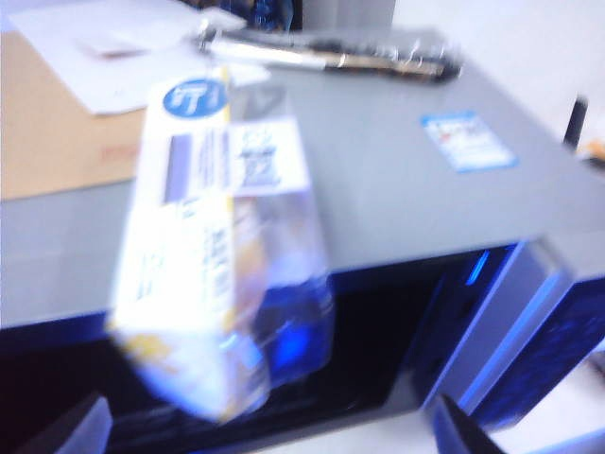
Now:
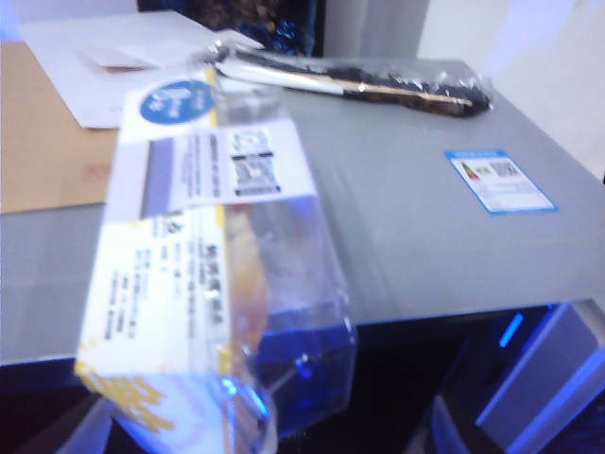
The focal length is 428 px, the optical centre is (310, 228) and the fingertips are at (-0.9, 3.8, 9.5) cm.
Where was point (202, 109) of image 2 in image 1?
[217, 105]
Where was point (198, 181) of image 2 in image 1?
[212, 172]
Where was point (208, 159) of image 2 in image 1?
[221, 152]
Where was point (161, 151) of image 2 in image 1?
[181, 146]
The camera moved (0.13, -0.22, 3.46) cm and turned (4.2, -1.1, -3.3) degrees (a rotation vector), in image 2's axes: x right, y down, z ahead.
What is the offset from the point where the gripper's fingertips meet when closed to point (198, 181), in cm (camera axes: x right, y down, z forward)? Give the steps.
In image 1: (212, 172)
Lens distortion: small
Corrected for the turn = (212, 172) rotated by (-4.2, 1.1, 3.3) degrees = (224, 199)
Disparity in x = 224 - 198 = 26 px
Pixels from centre = 224 - 310 = -86 px
Depth = (focal length * move right - pixels from centre * move ahead) / disparity = (428 * 0.13 - (-86) * 3.46) / 26 = (55.64 - (-297.56)) / 26 = 353.2 / 26 = 13.6 cm
Right of the camera = (x - centre x) * depth / focal length = (198 - 310) * 13.6 / 428 = -3.6 cm
Down from the camera = (y - centre y) * depth / focal length = (181 - 228) * 13.6 / 428 = -1.5 cm
From the fingertips = (right, down, depth) - fingertips = (-3.6, -1.5, 13.6) - (-0.9, 3.8, 9.5) = (-2.7, -5.3, 4.1) cm
If I closed now, would that point be between the fingertips? no
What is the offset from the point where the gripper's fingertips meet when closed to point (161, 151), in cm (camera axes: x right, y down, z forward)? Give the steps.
In image 1: (181, 146)
Lens distortion: small
Corrected for the turn = (181, 146) rotated by (-4.2, 1.1, 3.3) degrees = (195, 172)
Disparity in x = 195 - 161 = 34 px
Pixels from centre = 195 - 310 = -115 px
Depth = (focal length * move right - pixels from centre * move ahead) / disparity = (428 * 0.13 - (-115) * 3.46) / 34 = (55.64 - (-397.9)) / 34 = 453.54 / 34 = 13.3 cm
Right of the camera = (x - centre x) * depth / focal length = (161 - 310) * 13.3 / 428 = -4.6 cm
Down from the camera = (y - centre y) * depth / focal length = (151 - 228) * 13.3 / 428 = -2.4 cm
From the fingertips = (right, down, depth) - fingertips = (-4.6, -2.4, 13.3) - (-0.9, 3.8, 9.5) = (-3.7, -6.2, 3.8) cm
If I closed now, would that point be between the fingertips? no
